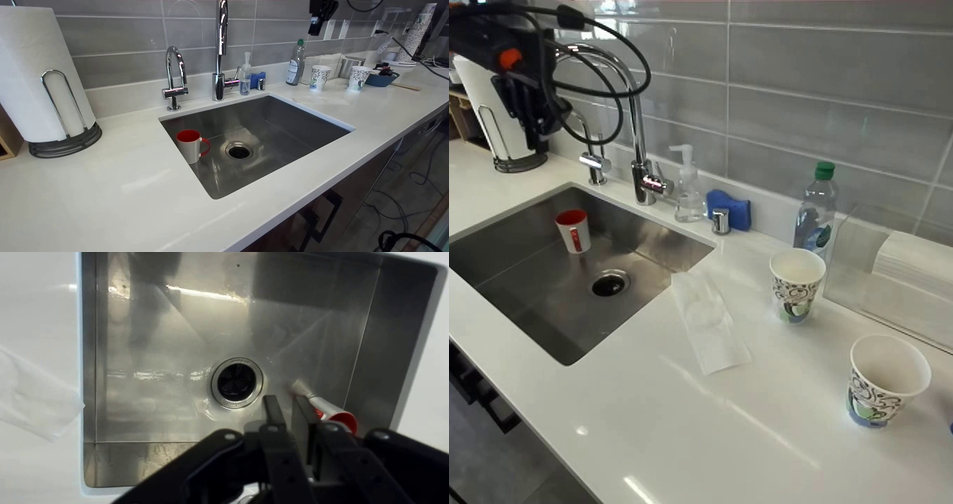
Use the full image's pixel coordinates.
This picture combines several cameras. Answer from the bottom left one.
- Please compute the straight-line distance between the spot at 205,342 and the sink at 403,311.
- About 40.1 cm
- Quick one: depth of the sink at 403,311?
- About 59.4 cm
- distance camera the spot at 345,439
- About 12.0 cm
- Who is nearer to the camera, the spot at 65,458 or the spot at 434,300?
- The spot at 65,458
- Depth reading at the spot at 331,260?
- About 60.9 cm
